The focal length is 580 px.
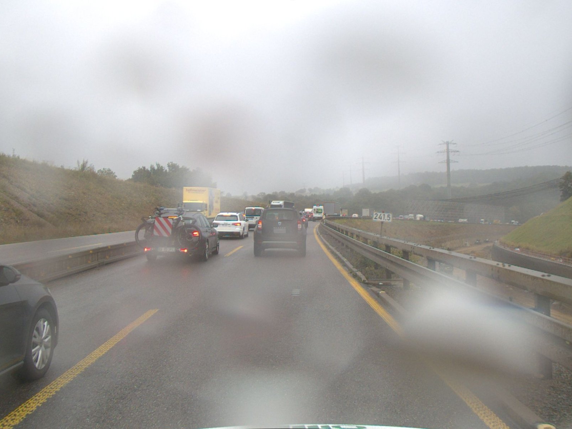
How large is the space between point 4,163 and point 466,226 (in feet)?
163

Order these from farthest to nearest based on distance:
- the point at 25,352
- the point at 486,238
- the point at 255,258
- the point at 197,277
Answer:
the point at 255,258
the point at 486,238
the point at 197,277
the point at 25,352

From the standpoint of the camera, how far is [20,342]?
481 centimetres

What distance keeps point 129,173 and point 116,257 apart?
2.21 m

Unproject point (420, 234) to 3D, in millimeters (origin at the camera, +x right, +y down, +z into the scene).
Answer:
(3705, 516, 15801)

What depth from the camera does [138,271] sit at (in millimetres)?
15638

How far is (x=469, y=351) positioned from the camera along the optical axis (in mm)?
6045

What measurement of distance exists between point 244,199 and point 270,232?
10.0 ft

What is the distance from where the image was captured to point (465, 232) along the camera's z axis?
1557cm

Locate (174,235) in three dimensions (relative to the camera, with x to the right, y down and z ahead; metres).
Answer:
(-3.10, 0.57, 16.13)

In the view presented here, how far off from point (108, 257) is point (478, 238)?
10208mm

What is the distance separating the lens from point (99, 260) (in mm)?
15504

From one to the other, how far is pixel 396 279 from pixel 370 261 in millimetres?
2801

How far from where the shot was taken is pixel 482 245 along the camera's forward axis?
50.5ft

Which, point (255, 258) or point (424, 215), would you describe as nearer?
point (424, 215)

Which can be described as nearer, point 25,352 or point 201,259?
point 25,352

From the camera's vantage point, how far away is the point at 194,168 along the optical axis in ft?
53.1

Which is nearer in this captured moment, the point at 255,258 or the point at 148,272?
the point at 148,272

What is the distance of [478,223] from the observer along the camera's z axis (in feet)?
50.4

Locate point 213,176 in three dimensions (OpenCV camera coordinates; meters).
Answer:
(-2.00, -1.00, 16.08)

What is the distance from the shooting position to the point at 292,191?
19.1 metres

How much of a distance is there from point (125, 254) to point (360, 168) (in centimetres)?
680

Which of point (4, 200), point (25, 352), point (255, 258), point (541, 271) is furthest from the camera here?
point (4, 200)
